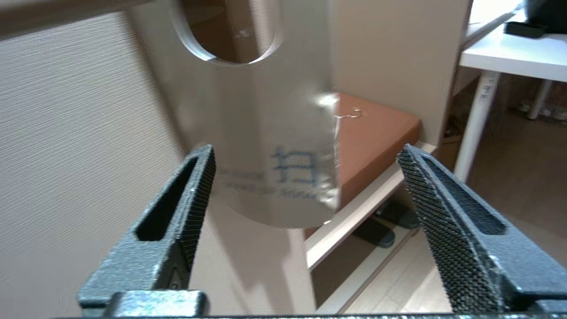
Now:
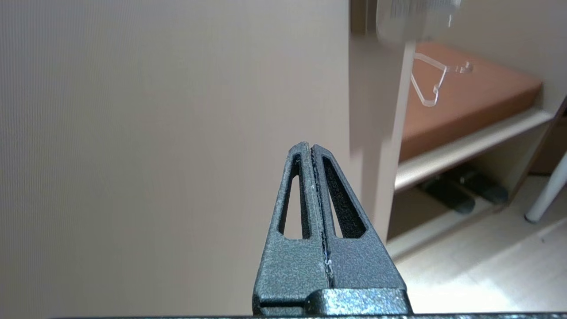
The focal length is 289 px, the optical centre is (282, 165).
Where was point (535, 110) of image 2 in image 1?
[422, 142]
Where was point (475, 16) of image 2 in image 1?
[352, 64]
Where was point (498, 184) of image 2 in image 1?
[409, 209]
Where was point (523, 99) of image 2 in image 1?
[410, 137]
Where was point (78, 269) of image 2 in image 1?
out of view
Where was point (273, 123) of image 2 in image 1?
out of view
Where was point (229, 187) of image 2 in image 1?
out of view
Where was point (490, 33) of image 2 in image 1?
[369, 78]
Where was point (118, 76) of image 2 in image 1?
out of view
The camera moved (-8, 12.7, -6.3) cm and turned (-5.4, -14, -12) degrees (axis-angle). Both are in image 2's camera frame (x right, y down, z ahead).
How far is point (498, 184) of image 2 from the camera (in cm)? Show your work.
In image 1: (409, 209)
Lens distortion: small
With the camera's turn undone = (409, 209) rotated by (5.4, 14, 12) degrees = (490, 223)
Shift in y = 223 − 184 = 39 px
Pixels from centre = 223 − 165 = 58 px
Depth = (focal length × move down − pixels from centre × move ahead) ÷ shift = (289 × 12.7 − 58 × (-6.3)) ÷ 39 = (3670.3 − (-365.4)) ÷ 39 = 4035.7 ÷ 39 = 103.5 cm
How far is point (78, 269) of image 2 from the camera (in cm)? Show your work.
In image 1: out of view, so can't triangulate
Depth ≈ 31.7 cm
